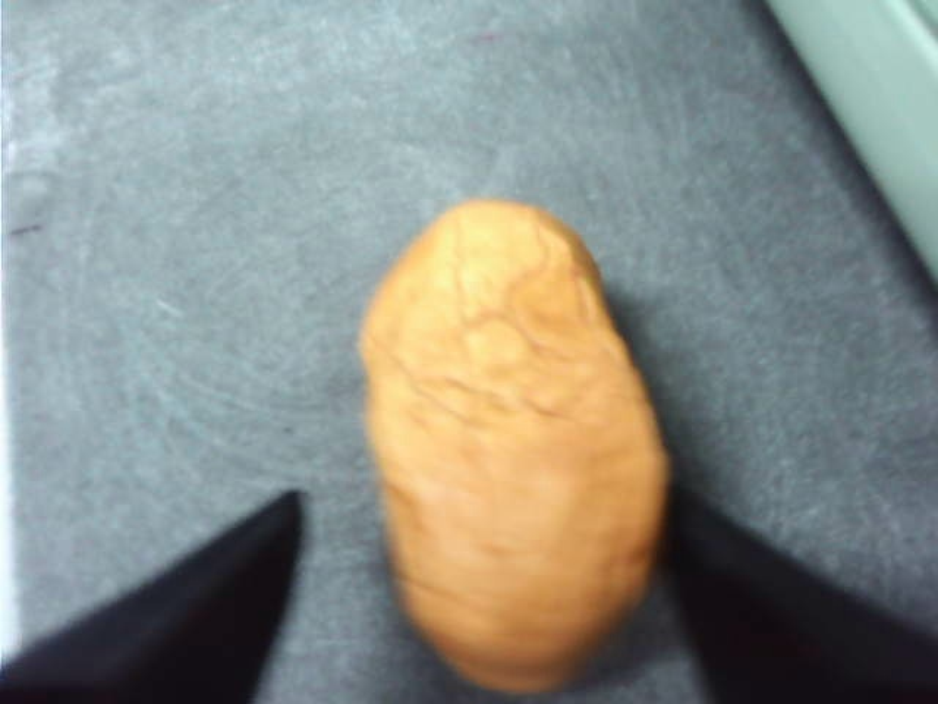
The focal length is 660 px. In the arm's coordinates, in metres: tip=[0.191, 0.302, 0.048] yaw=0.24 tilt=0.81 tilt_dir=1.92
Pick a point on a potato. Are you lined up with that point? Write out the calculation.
Potato: pixel (506, 442)
Spot straight below the gripper: (486, 508)
Gap right in the image ≈ 0.006 m
Gap up in the image ≈ 0.006 m
Image right, in the arm's axes = (cos(yaw), sin(yaw)) = (cos(0.24), sin(0.24)) = (0.971, 0.238)
Image up, in the arm's axes = (-sin(yaw), cos(yaw)) = (-0.238, 0.971)
Move = gap right × image right + gap up × image up = 0.006 × (0.971, 0.238) + 0.006 × (-0.238, 0.971) = (0.004, 0.007) m
New position = tip + move = (0.191, 0.302) + (0.004, 0.007) = (0.195, 0.309) m
Length of the move = √(0.004² + 0.007²) = 0.008 m
Lined up (within 0.02 m)? 0.008 < 0.02, so yes
